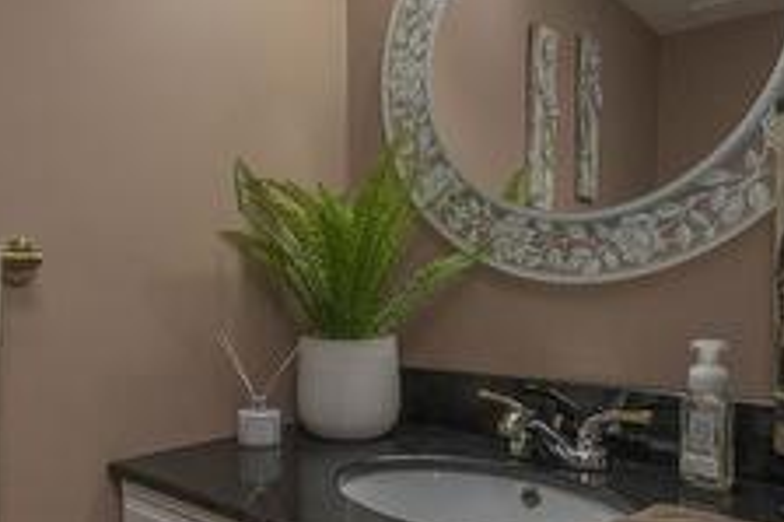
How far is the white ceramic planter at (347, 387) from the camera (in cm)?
124.4
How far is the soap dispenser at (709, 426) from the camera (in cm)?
92.0
